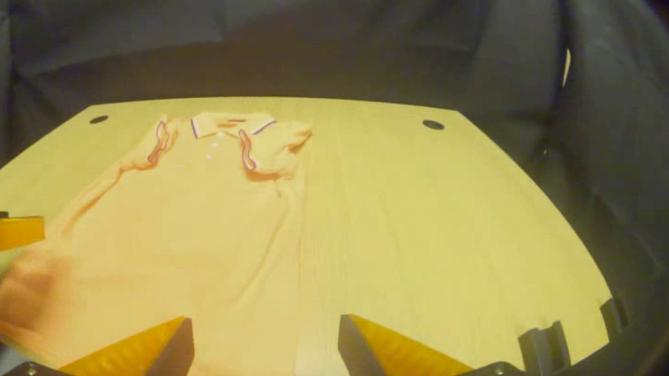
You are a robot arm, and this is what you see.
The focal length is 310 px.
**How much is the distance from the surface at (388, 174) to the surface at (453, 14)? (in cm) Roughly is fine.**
~54 cm.

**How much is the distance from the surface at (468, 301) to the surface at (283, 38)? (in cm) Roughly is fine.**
~69 cm.

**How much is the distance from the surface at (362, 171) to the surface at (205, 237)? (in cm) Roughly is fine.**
~25 cm.

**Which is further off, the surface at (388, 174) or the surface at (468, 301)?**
The surface at (388, 174).

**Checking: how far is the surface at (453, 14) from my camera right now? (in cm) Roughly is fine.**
~58 cm.

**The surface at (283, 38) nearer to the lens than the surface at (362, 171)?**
No.

